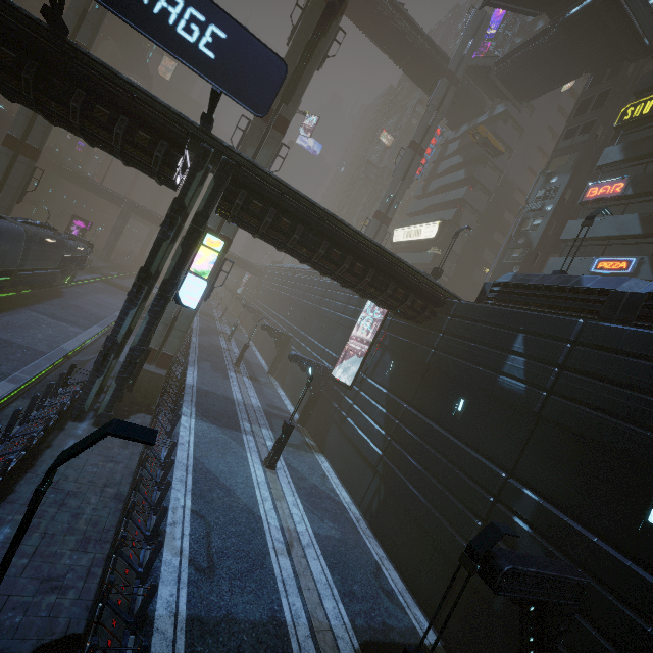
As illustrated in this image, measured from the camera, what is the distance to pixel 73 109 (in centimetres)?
1087

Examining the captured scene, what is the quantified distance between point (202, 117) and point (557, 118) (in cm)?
5156

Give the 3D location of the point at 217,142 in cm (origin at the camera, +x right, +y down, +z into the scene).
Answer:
(-399, -676, 1198)

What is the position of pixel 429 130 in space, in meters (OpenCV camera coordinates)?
(11.93, -22.86, 38.00)

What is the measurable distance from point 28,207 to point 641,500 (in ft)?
256

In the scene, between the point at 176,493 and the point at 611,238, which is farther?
the point at 611,238

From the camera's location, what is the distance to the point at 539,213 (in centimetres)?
2870

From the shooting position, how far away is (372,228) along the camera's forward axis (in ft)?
124

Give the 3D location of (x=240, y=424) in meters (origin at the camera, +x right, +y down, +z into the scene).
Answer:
(-5.26, 6.01, 19.92)

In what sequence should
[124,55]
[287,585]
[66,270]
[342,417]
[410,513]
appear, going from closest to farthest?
[287,585]
[410,513]
[342,417]
[66,270]
[124,55]

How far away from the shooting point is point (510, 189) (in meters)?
42.5

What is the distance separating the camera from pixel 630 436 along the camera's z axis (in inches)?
353

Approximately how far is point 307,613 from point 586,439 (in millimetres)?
9863

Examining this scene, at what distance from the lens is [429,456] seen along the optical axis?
1429 cm

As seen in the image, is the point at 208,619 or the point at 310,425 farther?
the point at 310,425

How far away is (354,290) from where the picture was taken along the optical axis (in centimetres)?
1741

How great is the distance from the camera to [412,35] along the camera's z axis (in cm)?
3709

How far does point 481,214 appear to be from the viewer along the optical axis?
42.0 meters

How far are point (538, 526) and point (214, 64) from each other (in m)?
17.2

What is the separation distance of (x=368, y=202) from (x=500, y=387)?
61414 millimetres

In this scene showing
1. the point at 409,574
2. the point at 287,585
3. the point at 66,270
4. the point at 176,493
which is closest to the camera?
the point at 287,585

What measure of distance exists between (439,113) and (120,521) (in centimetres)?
4594
